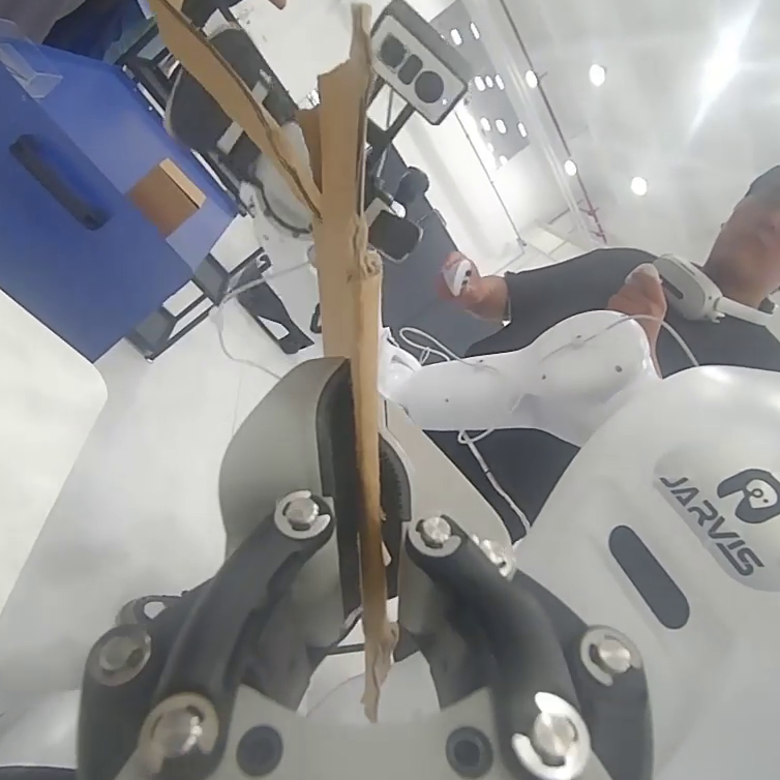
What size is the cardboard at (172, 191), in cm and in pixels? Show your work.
Actual size ≈ 8.5 cm
Endpoints: (146, 215), (187, 178)
Size in pixels = √((187 − 146)² + (215 − 178)²) = 55 px
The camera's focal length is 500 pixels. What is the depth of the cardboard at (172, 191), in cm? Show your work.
Depth = focal length × actual size ÷ size in pixels = 500 × 8.5 ÷ 55 = 77.3 cm
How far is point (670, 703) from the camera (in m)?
0.269
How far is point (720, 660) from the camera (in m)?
0.254
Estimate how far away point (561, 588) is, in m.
0.349
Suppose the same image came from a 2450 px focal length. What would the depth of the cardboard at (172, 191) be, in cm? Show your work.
Depth = focal length × actual size ÷ size in pixels = 2450 × 8.5 ÷ 55 = 378.6 cm
